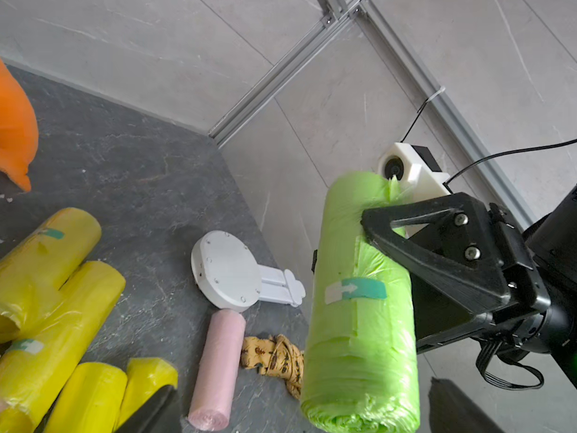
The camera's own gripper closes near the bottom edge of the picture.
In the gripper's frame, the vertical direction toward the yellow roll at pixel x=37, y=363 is down.
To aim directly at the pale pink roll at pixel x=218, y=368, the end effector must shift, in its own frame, down.
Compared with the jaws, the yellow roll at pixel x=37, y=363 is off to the left.
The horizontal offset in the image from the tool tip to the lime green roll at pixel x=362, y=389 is 1.8 centimetres right.
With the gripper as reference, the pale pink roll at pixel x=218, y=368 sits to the left.
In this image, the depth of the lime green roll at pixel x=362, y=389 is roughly 10.5 centimetres.
